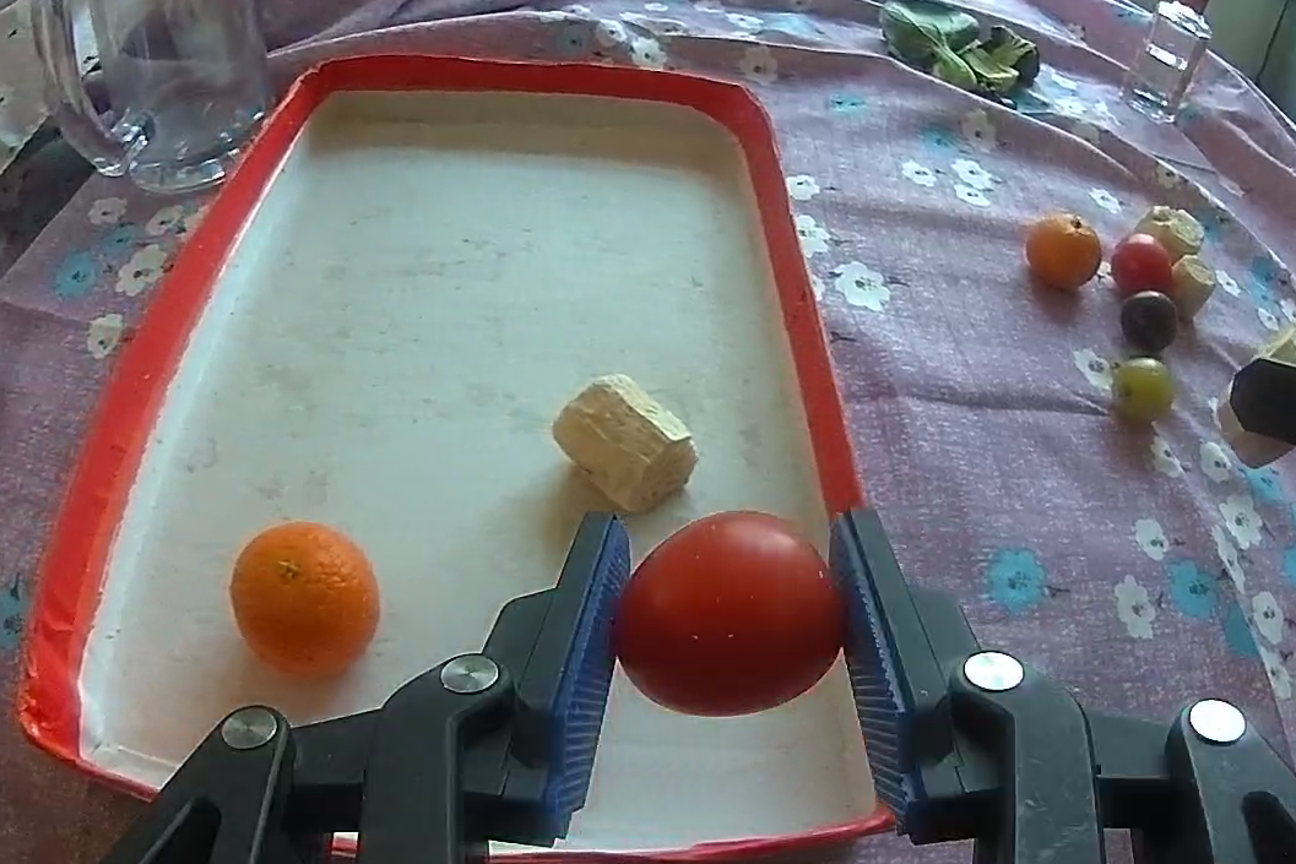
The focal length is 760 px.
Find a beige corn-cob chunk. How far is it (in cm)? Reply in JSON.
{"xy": [622, 444], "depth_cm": 19.2}
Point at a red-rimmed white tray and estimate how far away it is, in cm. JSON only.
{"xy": [426, 284], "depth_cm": 25.0}
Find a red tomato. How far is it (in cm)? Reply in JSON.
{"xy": [728, 613], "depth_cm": 9.8}
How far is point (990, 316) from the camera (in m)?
0.300
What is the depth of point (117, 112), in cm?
23.0
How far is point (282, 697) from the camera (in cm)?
14.5
